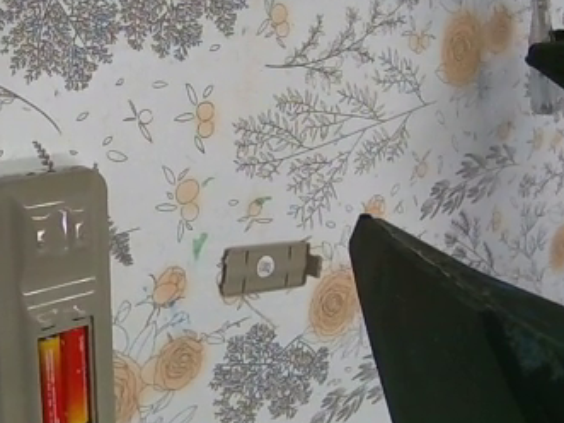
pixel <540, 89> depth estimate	49cm
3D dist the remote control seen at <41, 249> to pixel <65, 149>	4cm
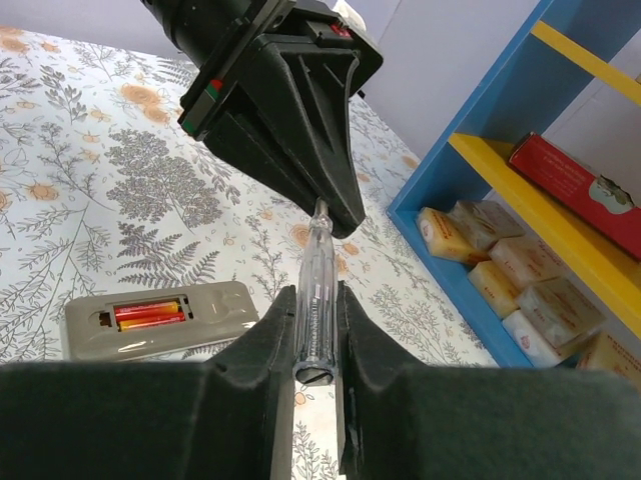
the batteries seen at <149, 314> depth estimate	28cm
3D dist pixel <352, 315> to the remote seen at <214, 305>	21cm
